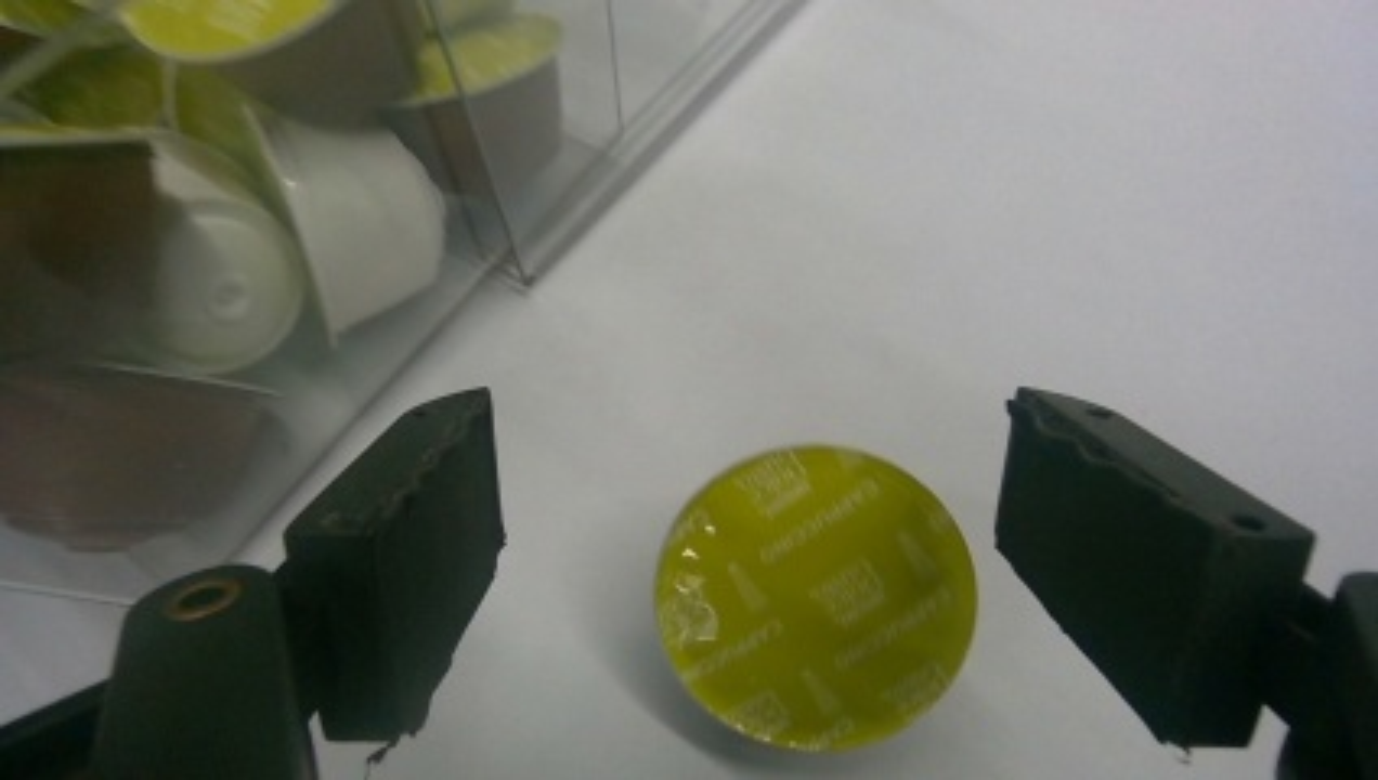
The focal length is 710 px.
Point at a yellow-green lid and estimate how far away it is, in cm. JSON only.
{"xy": [817, 576], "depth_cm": 12.0}
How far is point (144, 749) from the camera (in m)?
0.047
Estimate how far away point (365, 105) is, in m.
0.141
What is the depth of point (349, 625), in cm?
6.5
